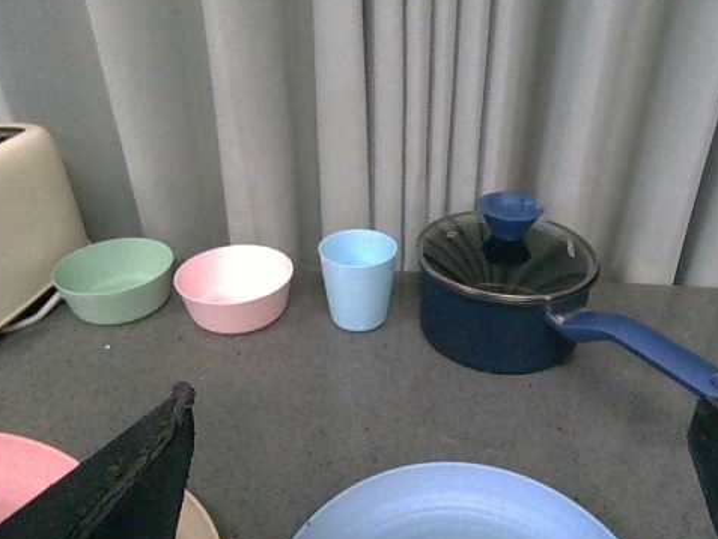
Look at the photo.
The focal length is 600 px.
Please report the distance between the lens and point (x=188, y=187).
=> Roughly 71.4cm
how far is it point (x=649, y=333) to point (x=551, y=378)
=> Roughly 12.4cm
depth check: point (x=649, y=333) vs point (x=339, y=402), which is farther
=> Point (x=339, y=402)
